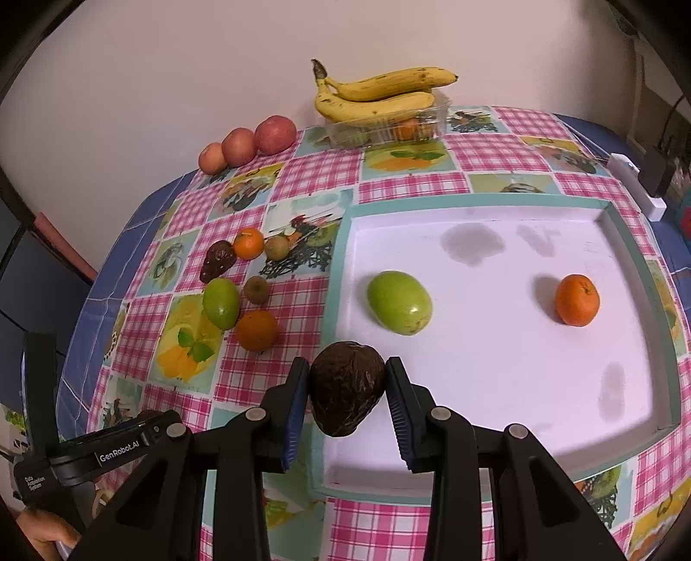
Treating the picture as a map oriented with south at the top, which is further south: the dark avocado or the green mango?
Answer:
the green mango
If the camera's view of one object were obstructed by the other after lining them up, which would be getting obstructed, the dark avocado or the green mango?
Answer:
the green mango
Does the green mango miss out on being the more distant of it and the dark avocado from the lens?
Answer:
no
